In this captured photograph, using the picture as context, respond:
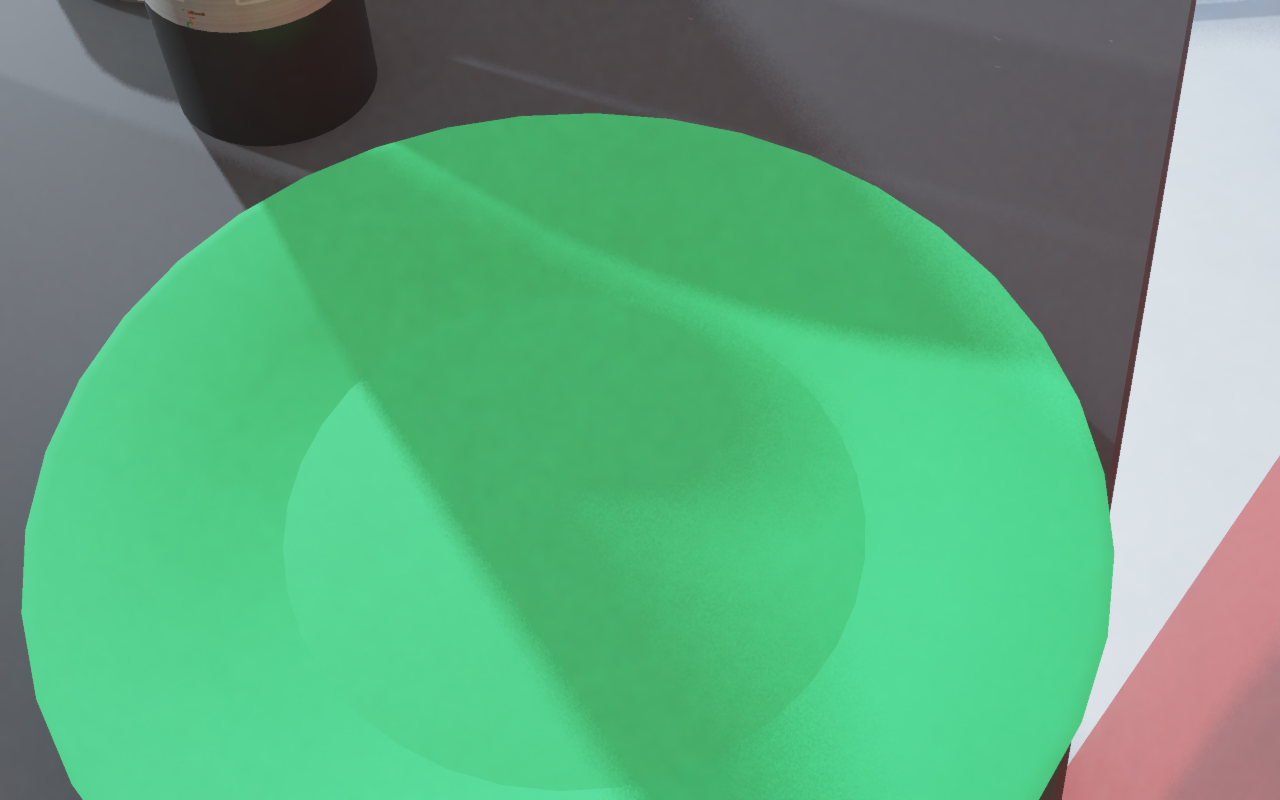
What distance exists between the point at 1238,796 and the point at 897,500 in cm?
31.6

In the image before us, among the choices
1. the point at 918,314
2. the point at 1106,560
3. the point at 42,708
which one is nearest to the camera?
the point at 42,708

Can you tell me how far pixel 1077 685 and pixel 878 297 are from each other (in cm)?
11.2

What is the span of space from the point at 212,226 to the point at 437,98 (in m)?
0.079

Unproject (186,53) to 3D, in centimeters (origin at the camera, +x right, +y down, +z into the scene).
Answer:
(-12.5, -9.5, 36.0)

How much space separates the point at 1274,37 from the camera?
4.559ft

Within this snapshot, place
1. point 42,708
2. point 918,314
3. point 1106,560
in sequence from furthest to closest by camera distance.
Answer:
1. point 918,314
2. point 1106,560
3. point 42,708

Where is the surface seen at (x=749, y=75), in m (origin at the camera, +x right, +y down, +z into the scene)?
(0.034, -0.100, 0.403)

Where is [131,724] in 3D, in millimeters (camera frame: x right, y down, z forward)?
(-98, 63, 253)

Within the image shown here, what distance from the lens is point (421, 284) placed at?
33.8 cm

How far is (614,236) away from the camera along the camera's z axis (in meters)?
0.347

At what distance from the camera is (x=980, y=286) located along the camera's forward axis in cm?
31.9

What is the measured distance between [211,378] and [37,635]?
0.075 m

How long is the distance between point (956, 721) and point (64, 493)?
19.3 cm

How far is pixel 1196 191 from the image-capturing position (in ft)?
4.086

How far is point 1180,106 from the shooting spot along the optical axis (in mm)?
1321

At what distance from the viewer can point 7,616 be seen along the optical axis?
0.945 ft

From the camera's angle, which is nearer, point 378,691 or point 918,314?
point 378,691

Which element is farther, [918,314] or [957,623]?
[918,314]

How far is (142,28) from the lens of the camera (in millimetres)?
415

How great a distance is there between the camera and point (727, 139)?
351mm

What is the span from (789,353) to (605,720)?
0.351ft
